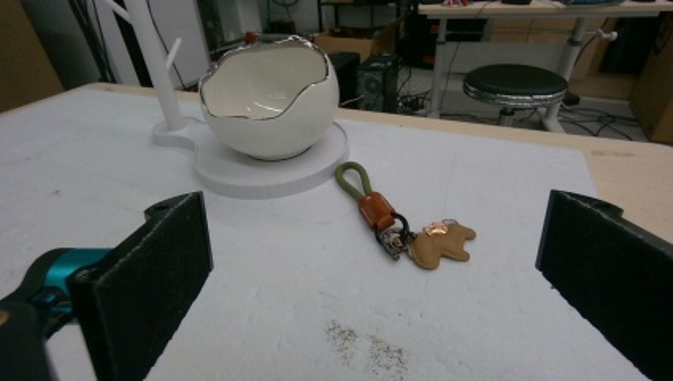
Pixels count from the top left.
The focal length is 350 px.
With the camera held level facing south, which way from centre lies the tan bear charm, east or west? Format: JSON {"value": "west"}
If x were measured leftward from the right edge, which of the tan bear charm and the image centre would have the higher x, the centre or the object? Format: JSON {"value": "the centre"}
